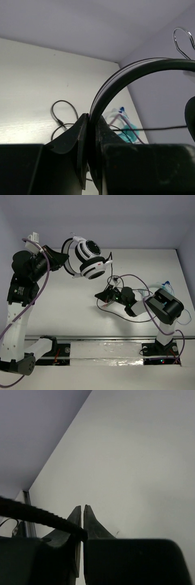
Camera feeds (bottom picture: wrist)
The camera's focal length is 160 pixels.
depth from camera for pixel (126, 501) About 24 cm.
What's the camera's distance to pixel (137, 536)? 21 cm.
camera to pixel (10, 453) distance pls It's about 57 cm away.
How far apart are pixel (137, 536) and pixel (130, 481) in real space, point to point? Somewhere around 9 cm.
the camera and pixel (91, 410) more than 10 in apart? yes
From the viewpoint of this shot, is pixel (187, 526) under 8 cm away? no
